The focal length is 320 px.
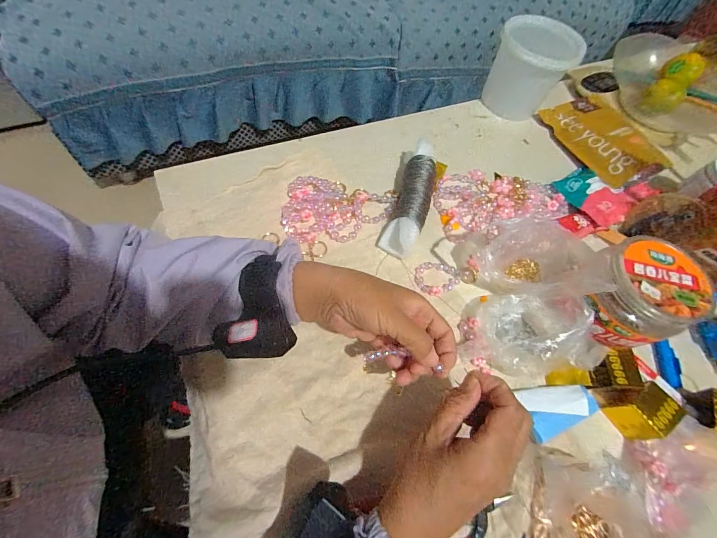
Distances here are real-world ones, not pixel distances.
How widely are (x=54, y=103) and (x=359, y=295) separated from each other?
2.975 feet

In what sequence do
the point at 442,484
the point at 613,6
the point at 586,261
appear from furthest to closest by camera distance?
the point at 613,6 > the point at 586,261 > the point at 442,484

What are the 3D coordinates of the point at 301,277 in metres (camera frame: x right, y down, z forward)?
(-0.052, 0.007, 0.295)

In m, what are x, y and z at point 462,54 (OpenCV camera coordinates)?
(0.323, -0.667, 1.004)

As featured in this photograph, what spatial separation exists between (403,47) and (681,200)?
2.637 feet

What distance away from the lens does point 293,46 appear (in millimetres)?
843

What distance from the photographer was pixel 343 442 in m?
0.315

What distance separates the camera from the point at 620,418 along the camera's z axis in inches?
13.61

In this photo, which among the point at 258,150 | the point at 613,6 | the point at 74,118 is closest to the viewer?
the point at 258,150

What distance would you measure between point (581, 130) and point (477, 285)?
36.2 cm

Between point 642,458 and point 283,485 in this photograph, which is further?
point 642,458

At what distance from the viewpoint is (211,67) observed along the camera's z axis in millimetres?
785

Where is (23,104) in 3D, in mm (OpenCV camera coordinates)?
(-1041, -511, 1000)

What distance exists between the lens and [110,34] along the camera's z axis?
0.688 meters

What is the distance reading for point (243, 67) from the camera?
81.7 cm

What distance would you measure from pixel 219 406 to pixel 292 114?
919 millimetres

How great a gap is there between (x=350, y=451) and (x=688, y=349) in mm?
438

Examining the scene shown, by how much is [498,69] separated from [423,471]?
2.068 ft

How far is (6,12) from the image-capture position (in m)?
0.675

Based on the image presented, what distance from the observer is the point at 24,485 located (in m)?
0.155

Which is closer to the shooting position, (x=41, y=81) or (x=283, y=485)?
(x=283, y=485)

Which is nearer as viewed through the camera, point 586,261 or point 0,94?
point 586,261

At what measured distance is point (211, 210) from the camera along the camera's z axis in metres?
0.416
